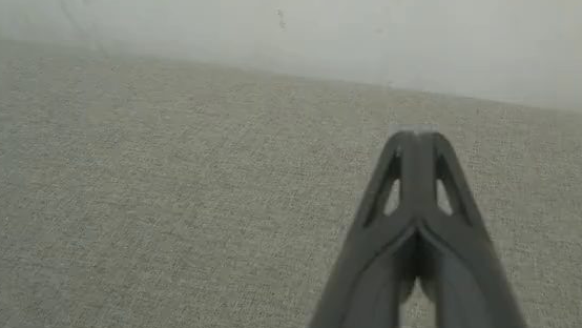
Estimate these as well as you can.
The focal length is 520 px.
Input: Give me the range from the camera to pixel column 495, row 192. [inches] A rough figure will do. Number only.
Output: 13
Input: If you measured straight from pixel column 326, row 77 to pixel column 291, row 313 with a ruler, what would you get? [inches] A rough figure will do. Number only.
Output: 15
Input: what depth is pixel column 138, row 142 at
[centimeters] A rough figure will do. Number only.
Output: 38
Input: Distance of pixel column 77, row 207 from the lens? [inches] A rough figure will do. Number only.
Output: 13
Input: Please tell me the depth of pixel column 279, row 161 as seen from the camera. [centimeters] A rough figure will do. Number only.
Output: 36
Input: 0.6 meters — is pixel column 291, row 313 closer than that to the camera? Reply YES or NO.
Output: YES
